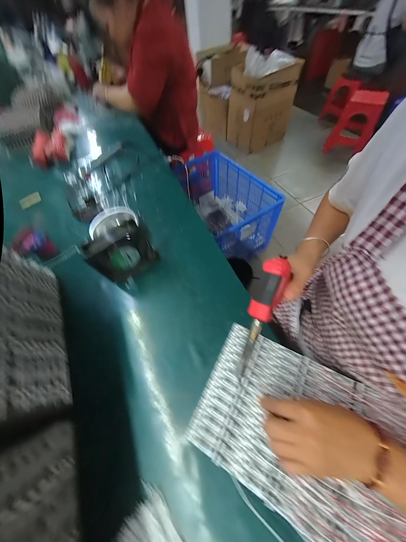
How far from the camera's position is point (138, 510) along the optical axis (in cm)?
24.4

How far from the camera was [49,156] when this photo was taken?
26.97 inches

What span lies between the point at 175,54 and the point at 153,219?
106.3cm

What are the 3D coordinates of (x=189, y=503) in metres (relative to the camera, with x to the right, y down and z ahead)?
(-0.019, 0.325, 0.249)

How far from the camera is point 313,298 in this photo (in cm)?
35.7

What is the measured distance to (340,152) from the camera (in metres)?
1.452

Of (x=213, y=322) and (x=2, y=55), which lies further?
(x=2, y=55)

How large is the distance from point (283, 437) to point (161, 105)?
4.478 feet

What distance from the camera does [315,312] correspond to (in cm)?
34.9

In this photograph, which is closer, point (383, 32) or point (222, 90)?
point (383, 32)

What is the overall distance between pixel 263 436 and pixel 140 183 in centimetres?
71.6

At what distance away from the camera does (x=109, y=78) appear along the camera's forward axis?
3.473 feet

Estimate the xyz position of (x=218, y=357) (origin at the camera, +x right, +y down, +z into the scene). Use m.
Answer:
(0.029, 0.159, 0.326)

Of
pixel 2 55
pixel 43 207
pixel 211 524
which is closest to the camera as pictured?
pixel 211 524

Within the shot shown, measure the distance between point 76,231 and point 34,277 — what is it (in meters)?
0.210

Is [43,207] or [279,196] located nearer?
[43,207]

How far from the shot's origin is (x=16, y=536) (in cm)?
18.5

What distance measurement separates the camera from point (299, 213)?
143.5 centimetres

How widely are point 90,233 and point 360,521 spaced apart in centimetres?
68.4

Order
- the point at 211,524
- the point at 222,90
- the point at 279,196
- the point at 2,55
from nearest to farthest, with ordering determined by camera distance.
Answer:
the point at 211,524, the point at 279,196, the point at 2,55, the point at 222,90

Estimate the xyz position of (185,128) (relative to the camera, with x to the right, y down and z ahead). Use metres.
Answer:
(-0.113, -0.929, 1.157)

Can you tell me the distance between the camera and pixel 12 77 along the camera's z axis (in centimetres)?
123.9

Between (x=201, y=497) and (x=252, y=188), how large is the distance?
121.0cm
